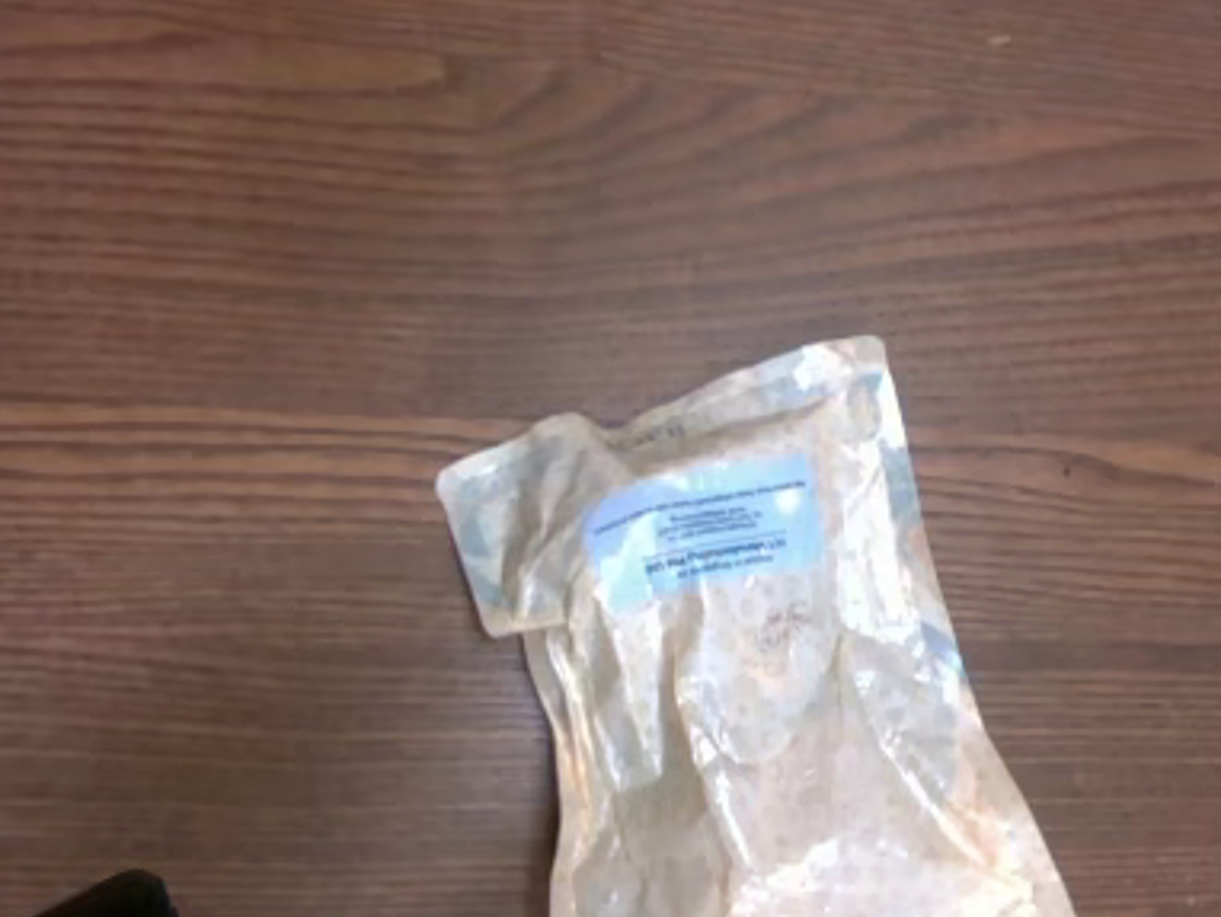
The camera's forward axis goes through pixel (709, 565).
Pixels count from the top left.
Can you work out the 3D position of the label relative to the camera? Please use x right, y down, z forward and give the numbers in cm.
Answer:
(0.4, -1.4, 30.8)
